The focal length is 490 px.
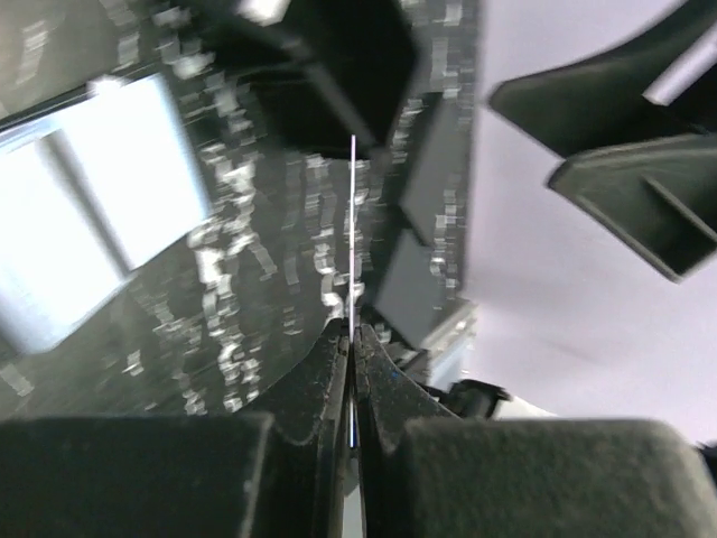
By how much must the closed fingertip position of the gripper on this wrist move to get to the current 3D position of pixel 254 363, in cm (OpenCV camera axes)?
(-8.5, 6.1, 26.1)

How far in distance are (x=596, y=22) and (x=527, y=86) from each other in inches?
21.54

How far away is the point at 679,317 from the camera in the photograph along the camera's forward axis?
69.1 cm

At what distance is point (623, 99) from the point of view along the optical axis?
24.1 centimetres

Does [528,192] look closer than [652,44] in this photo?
No

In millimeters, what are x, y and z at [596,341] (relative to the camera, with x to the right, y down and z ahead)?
(379, 115, 767)

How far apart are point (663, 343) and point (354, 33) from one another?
631 mm

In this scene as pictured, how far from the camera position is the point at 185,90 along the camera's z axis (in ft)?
1.005

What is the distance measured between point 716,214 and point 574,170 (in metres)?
0.073

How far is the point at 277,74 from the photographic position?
0.981 feet

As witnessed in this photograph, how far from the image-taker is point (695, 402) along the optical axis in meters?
0.709

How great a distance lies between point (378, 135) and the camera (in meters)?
0.393

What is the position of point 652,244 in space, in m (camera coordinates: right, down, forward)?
(0.127, -0.010, 0.207)

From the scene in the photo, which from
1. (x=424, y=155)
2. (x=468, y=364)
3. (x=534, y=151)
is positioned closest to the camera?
(x=424, y=155)

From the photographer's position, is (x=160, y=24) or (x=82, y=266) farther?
(x=160, y=24)

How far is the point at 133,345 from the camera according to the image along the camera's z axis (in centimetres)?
30.8

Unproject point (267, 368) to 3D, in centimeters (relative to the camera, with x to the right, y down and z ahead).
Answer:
(-8.0, 8.7, 42.5)

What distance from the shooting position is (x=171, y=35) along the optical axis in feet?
0.957

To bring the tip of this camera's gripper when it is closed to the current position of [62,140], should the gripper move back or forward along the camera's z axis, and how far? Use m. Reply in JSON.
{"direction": "forward", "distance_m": 0.088}

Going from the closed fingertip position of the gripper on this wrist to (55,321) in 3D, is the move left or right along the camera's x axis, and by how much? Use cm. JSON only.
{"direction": "left", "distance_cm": 15.1}

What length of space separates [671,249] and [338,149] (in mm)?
236

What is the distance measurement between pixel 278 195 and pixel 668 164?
0.282 m

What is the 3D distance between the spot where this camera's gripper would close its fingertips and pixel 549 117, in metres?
0.163

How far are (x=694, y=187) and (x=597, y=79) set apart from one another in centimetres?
7.4

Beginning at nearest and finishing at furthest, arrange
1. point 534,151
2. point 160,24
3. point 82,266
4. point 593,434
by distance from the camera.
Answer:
point 593,434
point 82,266
point 160,24
point 534,151

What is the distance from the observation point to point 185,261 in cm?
33.1

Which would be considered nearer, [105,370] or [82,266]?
[82,266]
